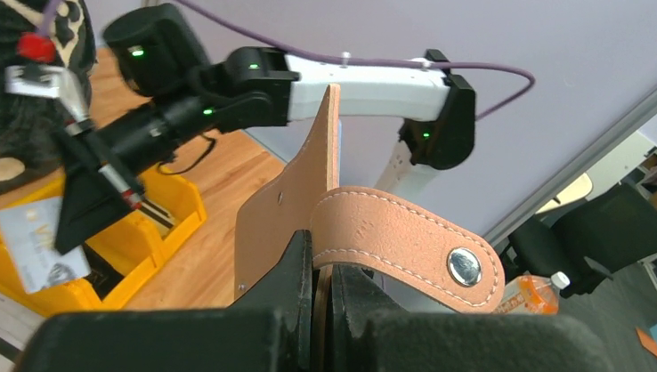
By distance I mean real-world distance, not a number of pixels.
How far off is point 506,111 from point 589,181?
211.1 cm

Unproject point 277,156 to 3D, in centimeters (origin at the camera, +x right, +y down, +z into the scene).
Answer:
(-13.3, -7.7, 100.4)

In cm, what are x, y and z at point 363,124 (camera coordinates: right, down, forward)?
(8.3, -14.7, 91.7)

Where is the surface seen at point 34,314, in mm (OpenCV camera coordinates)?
(-357, 156, 455)

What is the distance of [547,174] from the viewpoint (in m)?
0.805

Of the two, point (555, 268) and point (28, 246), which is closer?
point (28, 246)

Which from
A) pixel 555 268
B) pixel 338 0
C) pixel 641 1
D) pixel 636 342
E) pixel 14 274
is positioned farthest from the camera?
pixel 636 342

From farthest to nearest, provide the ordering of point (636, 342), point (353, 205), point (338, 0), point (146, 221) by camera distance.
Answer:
point (636, 342) → point (338, 0) → point (146, 221) → point (353, 205)

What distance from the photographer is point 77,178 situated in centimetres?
35.4

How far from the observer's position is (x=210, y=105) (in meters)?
0.371

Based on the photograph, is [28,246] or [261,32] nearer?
[28,246]

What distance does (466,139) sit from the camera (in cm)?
46.5

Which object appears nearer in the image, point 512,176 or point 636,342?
point 512,176

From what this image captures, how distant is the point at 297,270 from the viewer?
10.1 cm

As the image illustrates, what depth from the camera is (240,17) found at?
909 millimetres

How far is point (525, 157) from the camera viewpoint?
806 mm

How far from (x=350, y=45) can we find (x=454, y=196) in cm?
41.7

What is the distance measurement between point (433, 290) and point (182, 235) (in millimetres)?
577

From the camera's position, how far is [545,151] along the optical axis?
2.585 ft

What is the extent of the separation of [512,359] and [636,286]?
4854 mm

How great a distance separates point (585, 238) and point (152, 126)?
8.328 feet

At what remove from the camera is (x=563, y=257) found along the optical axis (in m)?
2.245

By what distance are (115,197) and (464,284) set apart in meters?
0.359
